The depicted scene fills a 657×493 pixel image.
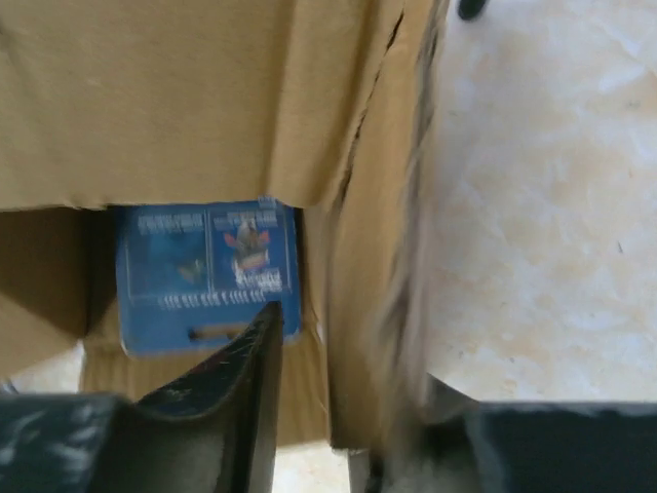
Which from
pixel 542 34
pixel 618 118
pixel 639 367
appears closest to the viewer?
pixel 639 367

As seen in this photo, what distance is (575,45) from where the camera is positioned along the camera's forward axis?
0.894ft

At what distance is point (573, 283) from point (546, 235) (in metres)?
0.03

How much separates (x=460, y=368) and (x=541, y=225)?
97mm

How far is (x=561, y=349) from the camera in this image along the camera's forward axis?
246 mm

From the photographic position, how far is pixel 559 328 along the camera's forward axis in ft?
0.81

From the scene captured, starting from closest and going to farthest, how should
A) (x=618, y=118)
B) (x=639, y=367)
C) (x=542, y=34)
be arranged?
(x=639, y=367)
(x=618, y=118)
(x=542, y=34)

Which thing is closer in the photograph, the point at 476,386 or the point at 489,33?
the point at 476,386

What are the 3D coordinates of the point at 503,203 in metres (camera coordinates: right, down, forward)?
(0.107, -0.026, 0.273)

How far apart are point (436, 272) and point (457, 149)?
3.23 inches

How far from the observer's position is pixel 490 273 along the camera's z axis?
0.27m

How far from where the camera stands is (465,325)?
0.27 m

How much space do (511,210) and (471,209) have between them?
0.02m

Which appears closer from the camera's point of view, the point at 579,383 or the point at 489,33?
the point at 579,383

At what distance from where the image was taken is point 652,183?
0.24 meters

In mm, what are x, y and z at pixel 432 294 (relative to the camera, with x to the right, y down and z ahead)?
(66, 30, 281)

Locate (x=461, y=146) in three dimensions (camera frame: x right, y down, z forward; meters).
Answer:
(0.087, -0.065, 0.291)

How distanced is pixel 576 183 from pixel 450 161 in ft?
0.25

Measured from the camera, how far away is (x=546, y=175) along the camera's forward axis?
0.27 meters

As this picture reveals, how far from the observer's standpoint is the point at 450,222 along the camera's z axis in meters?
0.28

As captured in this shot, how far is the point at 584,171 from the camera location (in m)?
0.26

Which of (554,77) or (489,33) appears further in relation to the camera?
(489,33)

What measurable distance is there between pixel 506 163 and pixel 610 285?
0.09m
